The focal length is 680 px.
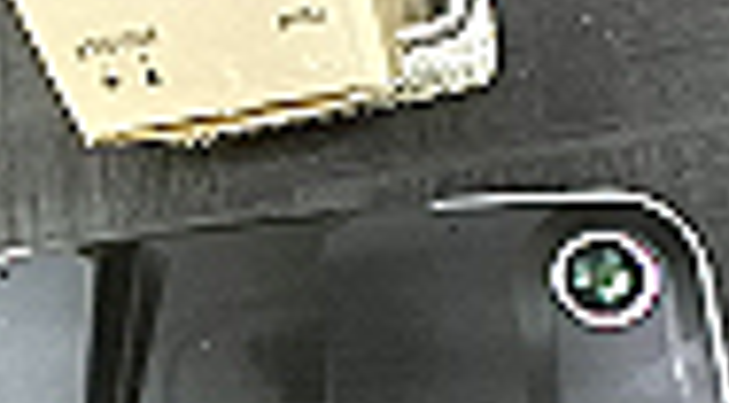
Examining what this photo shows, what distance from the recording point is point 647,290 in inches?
15.11

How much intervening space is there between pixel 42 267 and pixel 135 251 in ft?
0.242

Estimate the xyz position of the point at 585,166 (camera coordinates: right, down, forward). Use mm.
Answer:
(215, -34, 680)

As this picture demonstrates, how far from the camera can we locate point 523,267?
0.414 metres

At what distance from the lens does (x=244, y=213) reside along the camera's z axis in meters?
0.778

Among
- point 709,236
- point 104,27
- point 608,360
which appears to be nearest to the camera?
point 608,360

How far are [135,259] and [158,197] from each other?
274mm

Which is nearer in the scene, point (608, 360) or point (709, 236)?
point (608, 360)

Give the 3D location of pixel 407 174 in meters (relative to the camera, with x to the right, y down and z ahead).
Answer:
(0.044, -0.029, 0.729)

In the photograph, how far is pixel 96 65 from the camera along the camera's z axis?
1.649 feet

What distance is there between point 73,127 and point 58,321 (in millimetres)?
421

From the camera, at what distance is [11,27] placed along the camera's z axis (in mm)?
914

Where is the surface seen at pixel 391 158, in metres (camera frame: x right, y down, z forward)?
(0.028, -0.046, 0.737)

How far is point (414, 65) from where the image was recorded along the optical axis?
24.01 inches

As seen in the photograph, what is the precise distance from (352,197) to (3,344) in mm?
372

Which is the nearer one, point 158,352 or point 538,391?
point 538,391

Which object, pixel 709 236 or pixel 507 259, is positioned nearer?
pixel 507 259

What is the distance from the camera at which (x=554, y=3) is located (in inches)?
27.85

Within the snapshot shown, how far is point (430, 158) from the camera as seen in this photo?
0.724m

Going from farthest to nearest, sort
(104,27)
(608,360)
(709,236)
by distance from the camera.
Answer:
(709,236)
(104,27)
(608,360)

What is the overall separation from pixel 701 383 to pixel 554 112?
0.373 m

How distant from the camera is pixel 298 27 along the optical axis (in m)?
0.460

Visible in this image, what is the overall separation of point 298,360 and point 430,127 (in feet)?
1.102
